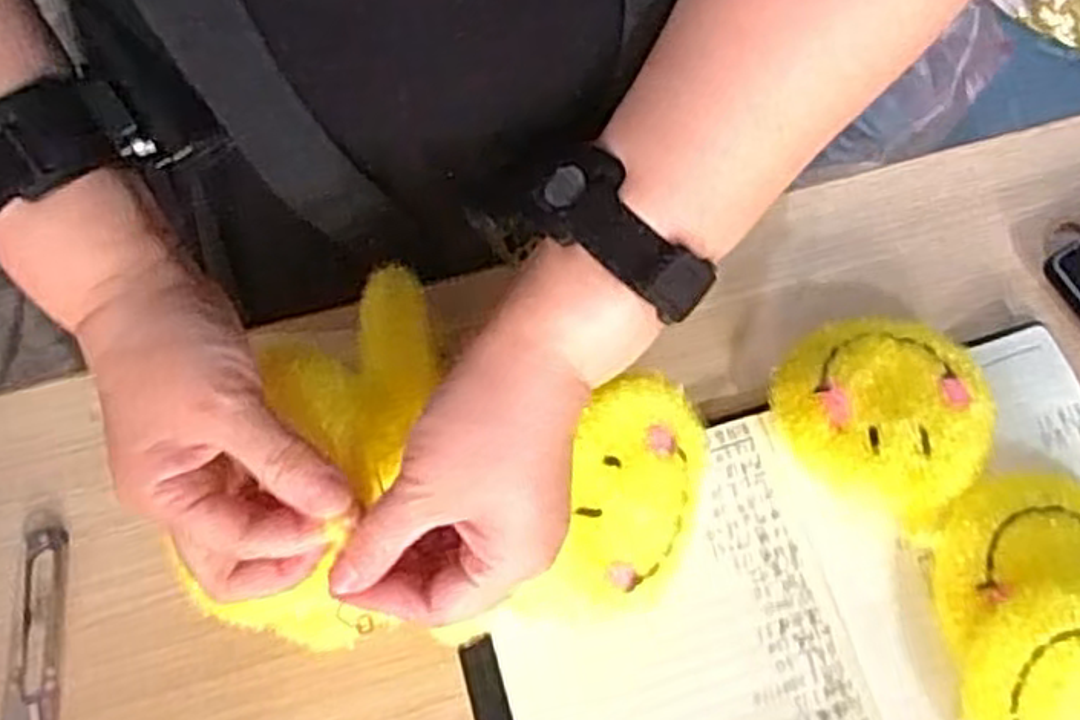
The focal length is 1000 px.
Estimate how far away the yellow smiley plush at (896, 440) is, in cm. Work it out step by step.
Edges: (794, 347), (982, 473)
Physical size ≈ 12.2 cm
Size in the image = √((982 − 794)² + (473 − 347)²) = 226 px
Depth = focal length × physical size / size in the image = 1000 × 12.2 / 226 = 54.0 cm
